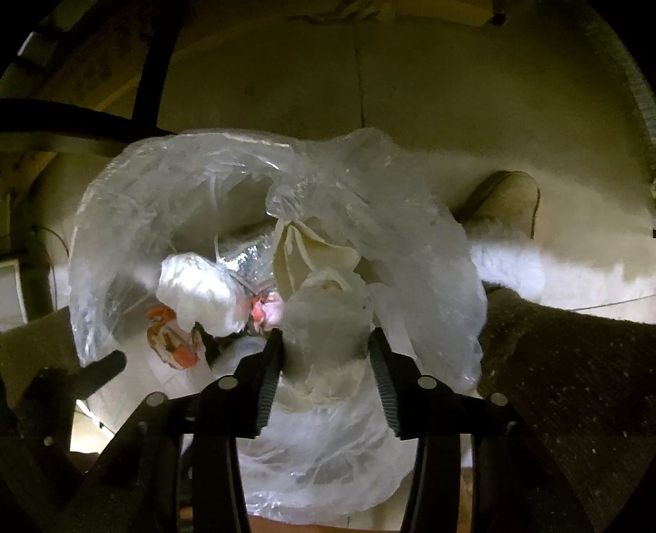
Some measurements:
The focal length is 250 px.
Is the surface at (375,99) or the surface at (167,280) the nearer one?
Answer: the surface at (167,280)
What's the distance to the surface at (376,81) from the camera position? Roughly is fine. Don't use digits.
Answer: twenty-one centimetres
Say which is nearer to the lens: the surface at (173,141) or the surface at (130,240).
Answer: the surface at (173,141)
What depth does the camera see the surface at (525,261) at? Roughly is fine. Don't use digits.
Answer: fourteen centimetres
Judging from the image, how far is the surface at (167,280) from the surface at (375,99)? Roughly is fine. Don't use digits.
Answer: twenty-six centimetres
